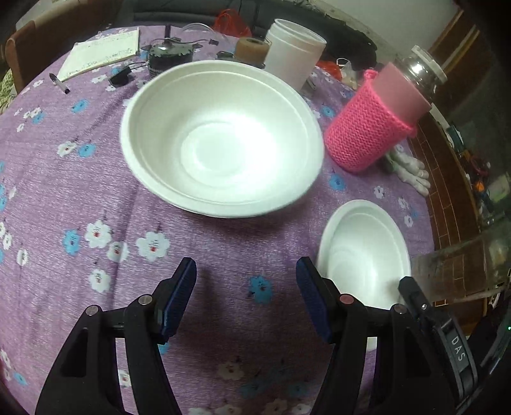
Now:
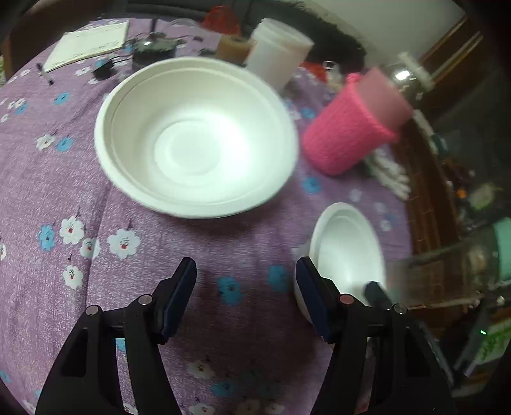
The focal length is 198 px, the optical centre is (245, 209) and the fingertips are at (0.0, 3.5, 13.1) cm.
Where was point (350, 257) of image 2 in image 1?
[374, 254]
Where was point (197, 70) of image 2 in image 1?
[218, 72]
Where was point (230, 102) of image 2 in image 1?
[253, 103]
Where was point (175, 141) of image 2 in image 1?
[200, 143]
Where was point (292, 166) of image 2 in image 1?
[320, 164]
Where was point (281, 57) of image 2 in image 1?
[297, 57]
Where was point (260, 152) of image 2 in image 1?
[286, 151]
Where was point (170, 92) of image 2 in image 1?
[192, 95]
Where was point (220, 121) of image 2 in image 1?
[243, 123]
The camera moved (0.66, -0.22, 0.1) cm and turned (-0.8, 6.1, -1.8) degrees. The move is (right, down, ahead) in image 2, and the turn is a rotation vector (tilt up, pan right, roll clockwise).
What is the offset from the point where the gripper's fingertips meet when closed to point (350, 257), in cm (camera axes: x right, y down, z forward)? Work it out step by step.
Match in image 1: (374, 254)
Lens distortion: too large to triangulate
Depth by eye ≈ 18.1 cm
Right of the camera ≈ 10.9 cm
Down from the camera ≈ 5.0 cm
Offset = (right, down, depth) - fingertips = (10.9, 5.0, 18.1) - (0.0, 3.5, 13.1) = (10.9, 1.5, 5.0) cm
Would the fingertips close on that exact spot? no
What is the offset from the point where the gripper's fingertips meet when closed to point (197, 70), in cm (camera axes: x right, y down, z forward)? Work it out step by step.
Match in image 1: (218, 72)
Lens distortion: too large to triangulate
Depth by eye ≈ 14.1 cm
Right of the camera ≈ -4.3 cm
Down from the camera ≈ -12.6 cm
Offset = (right, down, depth) - fingertips = (-4.3, -12.6, 14.1) - (0.0, 3.5, 13.1) = (-4.3, -16.1, 1.0) cm
Would the fingertips close on that exact spot? no
